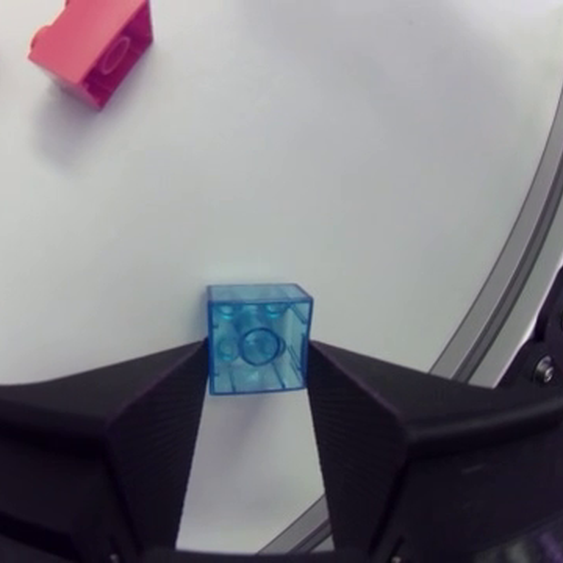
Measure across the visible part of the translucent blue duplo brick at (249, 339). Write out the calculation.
Actual span ≈ 3.1 cm
Edges: (207, 339), (308, 339)
Span in pixels = 308 - 207 = 101 px
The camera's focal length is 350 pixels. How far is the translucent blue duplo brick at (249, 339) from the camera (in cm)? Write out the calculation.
Distance = focal length * actual span / span in pixels = 350 * 3.1 / 101 = 10.7 cm
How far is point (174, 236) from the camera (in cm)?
11.7
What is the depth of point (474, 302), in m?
0.154
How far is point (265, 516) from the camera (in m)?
0.151
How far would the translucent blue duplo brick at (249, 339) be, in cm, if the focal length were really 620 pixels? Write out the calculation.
Distance = focal length * actual span / span in pixels = 620 * 3.1 / 101 = 19.0 cm
